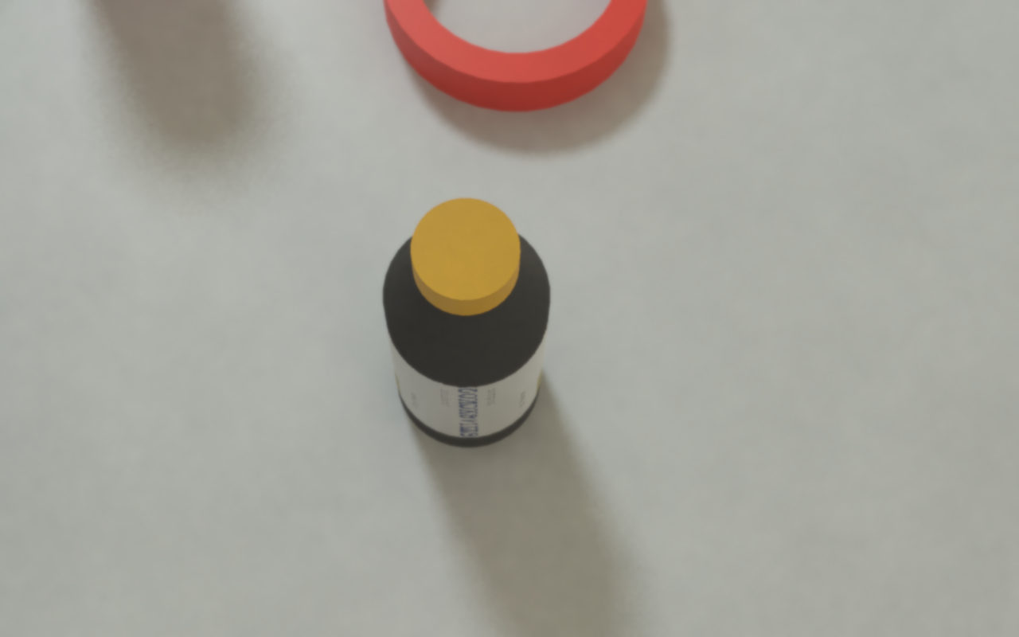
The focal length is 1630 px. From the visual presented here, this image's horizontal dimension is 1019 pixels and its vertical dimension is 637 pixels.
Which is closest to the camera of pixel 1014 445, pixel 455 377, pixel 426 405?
pixel 455 377

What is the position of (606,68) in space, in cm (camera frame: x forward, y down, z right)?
(59.5, -9.1, 3.5)

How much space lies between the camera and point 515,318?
0.468 metres

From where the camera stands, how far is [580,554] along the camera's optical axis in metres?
0.549

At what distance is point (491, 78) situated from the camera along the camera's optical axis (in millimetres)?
578

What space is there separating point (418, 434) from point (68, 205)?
0.498 ft

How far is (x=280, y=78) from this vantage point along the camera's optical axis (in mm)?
603

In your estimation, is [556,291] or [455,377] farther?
[556,291]

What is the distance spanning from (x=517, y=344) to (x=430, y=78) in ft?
0.524

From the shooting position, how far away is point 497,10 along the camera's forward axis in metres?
0.613

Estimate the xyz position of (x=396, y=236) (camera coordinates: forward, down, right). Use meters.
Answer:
(0.584, -0.029, -0.040)

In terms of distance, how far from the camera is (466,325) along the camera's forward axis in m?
0.461

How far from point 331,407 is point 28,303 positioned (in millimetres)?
114

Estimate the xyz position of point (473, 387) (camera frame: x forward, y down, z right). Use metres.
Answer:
(0.488, 0.021, -0.011)

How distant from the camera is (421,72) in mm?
601

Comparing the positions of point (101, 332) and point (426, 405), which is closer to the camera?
point (426, 405)

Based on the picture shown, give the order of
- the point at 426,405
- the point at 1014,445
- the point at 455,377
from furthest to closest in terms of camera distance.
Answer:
the point at 1014,445 → the point at 426,405 → the point at 455,377

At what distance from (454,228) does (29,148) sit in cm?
21.7

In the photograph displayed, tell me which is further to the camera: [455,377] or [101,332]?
[101,332]

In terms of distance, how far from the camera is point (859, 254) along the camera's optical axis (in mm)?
585

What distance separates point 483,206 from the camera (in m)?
0.452

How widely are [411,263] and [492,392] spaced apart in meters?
0.055

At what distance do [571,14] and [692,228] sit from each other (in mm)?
96
